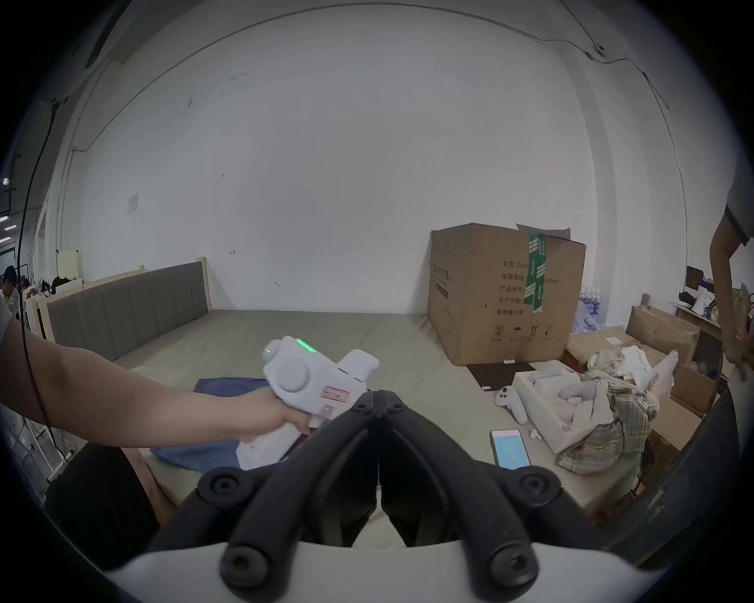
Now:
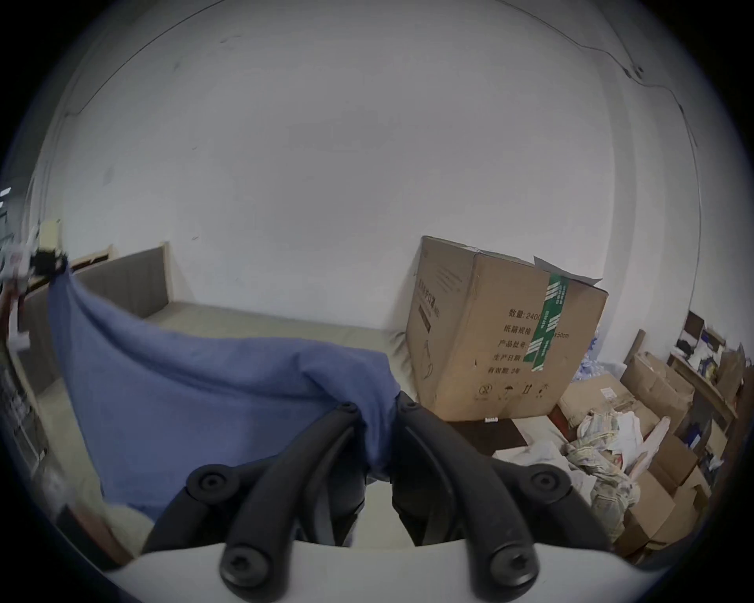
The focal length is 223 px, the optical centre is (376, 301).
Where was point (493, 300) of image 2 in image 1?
[489, 254]
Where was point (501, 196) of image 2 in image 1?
[491, 189]
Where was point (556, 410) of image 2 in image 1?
[566, 354]
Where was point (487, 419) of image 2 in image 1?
[505, 361]
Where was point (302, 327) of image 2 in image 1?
[338, 317]
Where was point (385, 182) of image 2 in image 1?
[395, 190]
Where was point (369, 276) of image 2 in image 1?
[391, 268]
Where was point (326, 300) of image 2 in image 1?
[356, 293]
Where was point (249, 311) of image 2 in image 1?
[287, 311]
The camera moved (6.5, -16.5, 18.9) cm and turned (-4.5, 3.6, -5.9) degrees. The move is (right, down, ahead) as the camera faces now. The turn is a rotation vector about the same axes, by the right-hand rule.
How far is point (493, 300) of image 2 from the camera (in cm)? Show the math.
In image 1: (489, 254)
Lens distortion: too large to triangulate
Estimated depth ≈ 47.8 cm
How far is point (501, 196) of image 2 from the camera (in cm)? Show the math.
In image 1: (491, 189)
Lens distortion: too large to triangulate
Estimated depth ≈ 94.4 cm
